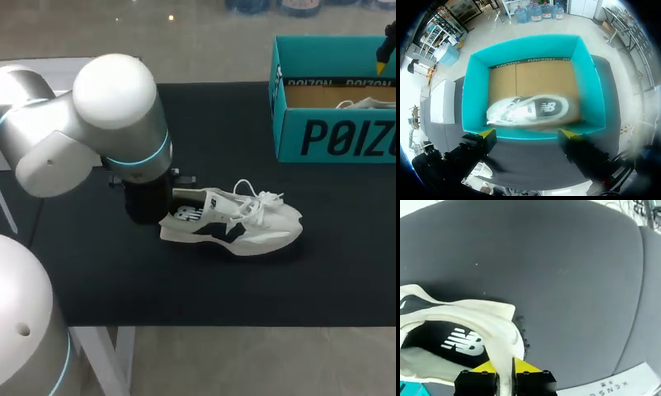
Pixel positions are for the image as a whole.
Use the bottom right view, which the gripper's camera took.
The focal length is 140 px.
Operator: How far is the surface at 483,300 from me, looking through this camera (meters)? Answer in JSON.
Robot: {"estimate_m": 0.191}
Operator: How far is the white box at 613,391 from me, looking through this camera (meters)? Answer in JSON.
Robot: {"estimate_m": 0.252}
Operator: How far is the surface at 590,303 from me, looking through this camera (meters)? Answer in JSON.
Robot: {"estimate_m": 0.228}
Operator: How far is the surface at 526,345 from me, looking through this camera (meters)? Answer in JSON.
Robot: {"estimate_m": 0.236}
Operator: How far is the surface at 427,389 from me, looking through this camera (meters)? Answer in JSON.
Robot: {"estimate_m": 0.259}
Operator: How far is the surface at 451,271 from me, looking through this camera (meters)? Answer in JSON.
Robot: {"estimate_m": 0.186}
